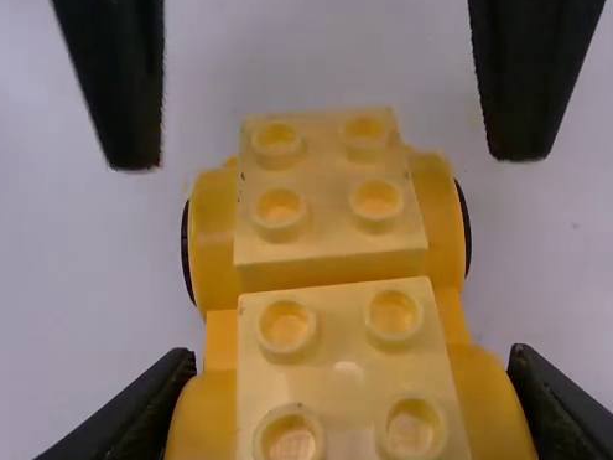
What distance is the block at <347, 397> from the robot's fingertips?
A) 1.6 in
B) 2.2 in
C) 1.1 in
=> C
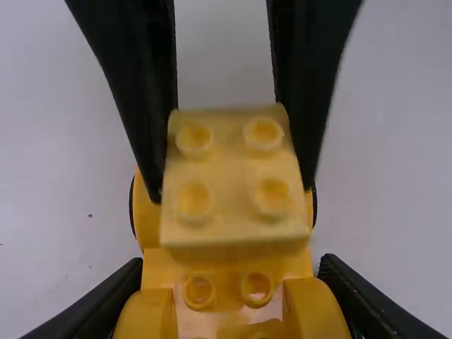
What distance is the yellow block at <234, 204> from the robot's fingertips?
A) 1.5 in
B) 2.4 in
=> A
